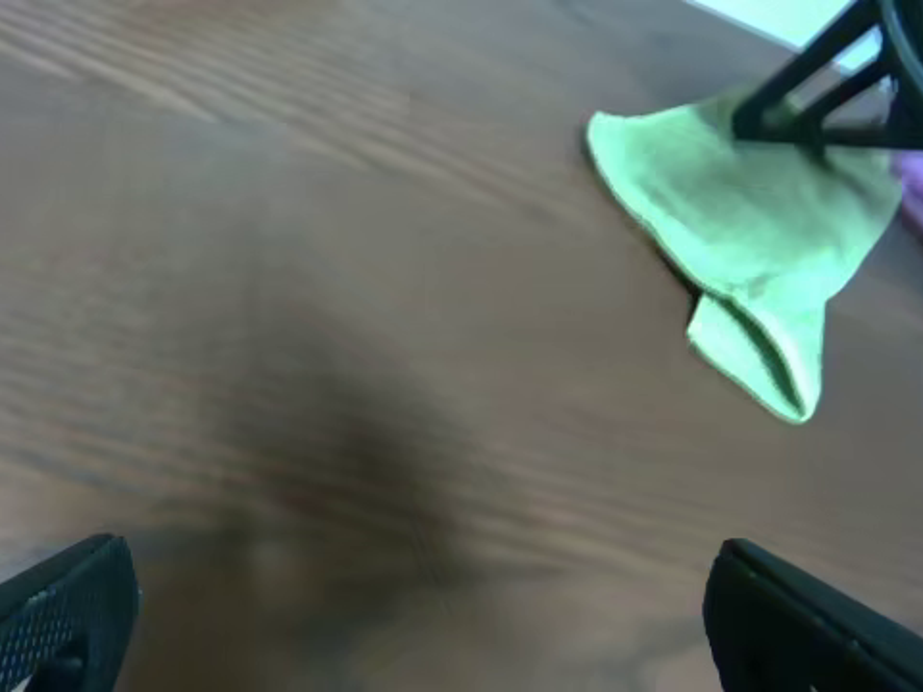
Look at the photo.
The Euclidean distance from the gripper fingertips to the cloth at (766, 220) is 41cm.
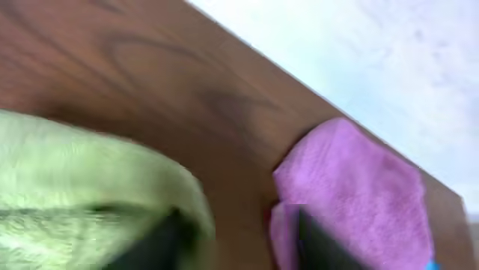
The Euclidean distance from the gripper fingertips to the cloth at (355, 186) is 26cm.
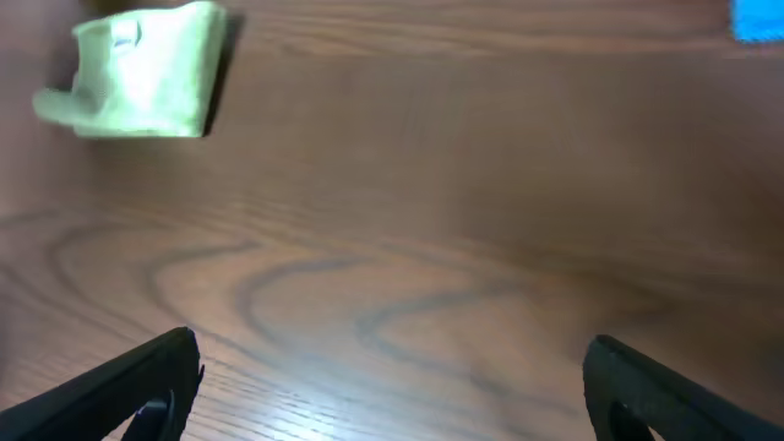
The Euclidean distance from the gripper fingertips to the cloth at (140, 93) is 36cm.
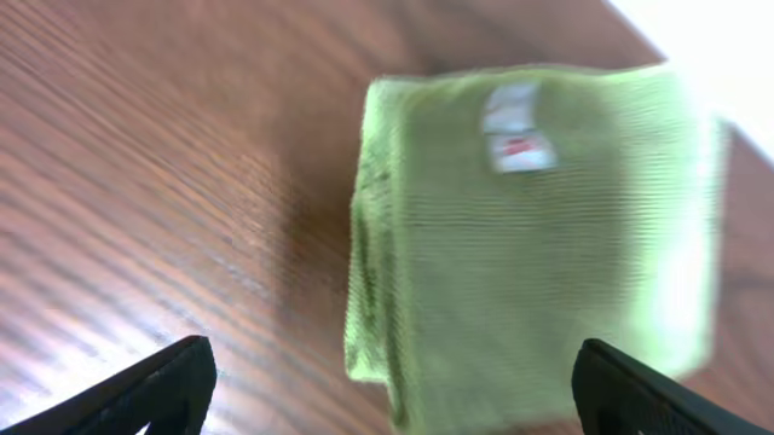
The Euclidean distance from the gripper fingertips to the cloth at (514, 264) is 10cm.
